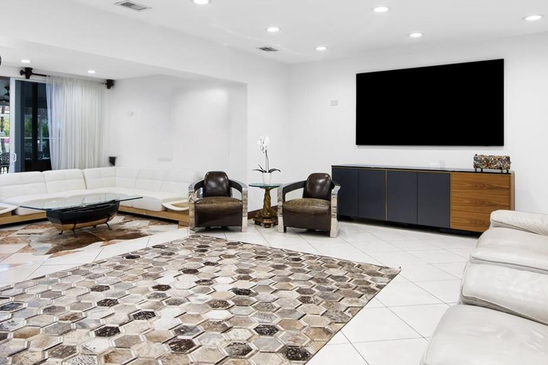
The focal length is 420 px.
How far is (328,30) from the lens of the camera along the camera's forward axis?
17.4ft

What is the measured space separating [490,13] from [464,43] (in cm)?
142

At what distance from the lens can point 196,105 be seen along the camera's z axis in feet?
23.9

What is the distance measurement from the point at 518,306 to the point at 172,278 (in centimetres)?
286

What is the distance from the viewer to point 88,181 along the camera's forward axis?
7.55 metres

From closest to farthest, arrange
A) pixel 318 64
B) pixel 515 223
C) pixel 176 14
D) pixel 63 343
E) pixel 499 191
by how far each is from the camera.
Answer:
pixel 63 343 → pixel 515 223 → pixel 176 14 → pixel 499 191 → pixel 318 64

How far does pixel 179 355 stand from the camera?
8.69ft

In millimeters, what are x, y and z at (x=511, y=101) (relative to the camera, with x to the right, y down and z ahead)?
(3217, -1127, 5867)

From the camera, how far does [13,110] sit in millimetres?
7037

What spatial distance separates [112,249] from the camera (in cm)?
504

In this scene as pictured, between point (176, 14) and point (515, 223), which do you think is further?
point (176, 14)

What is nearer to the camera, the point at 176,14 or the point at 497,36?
the point at 176,14

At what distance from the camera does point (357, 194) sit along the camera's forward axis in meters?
6.65

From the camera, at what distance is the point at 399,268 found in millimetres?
4507

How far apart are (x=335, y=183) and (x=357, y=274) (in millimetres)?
2259

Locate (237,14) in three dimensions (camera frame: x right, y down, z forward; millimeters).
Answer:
(-424, -1923, 4596)

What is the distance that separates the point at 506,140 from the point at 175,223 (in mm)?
4984

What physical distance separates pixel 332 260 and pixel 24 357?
3066 mm

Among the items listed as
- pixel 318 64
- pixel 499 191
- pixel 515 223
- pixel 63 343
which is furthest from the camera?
pixel 318 64

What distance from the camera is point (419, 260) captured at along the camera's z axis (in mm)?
4837

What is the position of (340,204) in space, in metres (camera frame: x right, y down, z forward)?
(1.04, 0.32, 6.82)

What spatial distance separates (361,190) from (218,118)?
263 cm

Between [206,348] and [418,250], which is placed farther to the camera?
[418,250]
